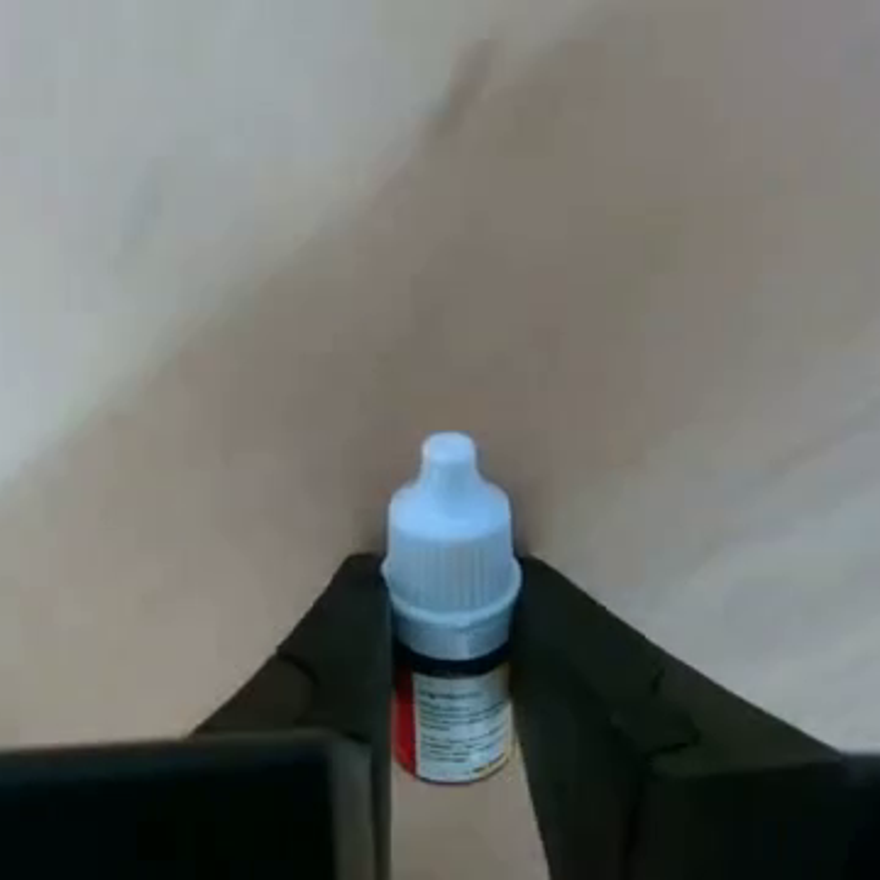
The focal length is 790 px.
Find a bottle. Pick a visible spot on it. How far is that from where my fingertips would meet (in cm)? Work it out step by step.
Where the fingertips would meet: at (452, 587), depth ≈ 11.0 cm
Bottle: at (451, 565), depth ≈ 8.9 cm
Forward = object depth − fingertip depth = 8.9 − 11.0 = -2.1 cm
Right of the fingertips ≈ -0.2 cm
Down from the fingertips ≈ -0.6 cm
Straight-line distance = √(forward² + right² + down²) = √((-2.1)² + (-0.2)² + (-0.6)²) = 2.2 cm
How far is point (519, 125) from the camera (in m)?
0.077
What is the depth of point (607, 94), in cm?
7.5
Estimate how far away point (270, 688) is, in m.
0.069
